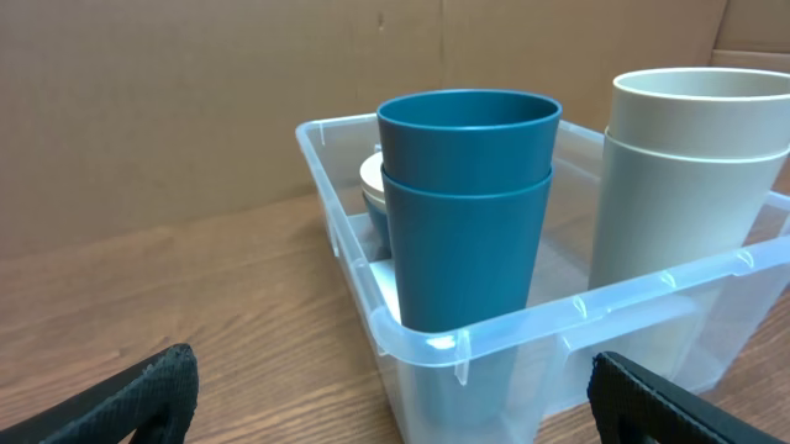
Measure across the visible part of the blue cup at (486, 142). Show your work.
Actual span ≈ 7.6 cm
Endpoints: (382, 142), (553, 142)
Apparent span = 553 - 382 = 171 px
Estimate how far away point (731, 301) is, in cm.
22.6
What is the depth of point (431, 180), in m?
0.17
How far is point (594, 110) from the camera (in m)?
0.79
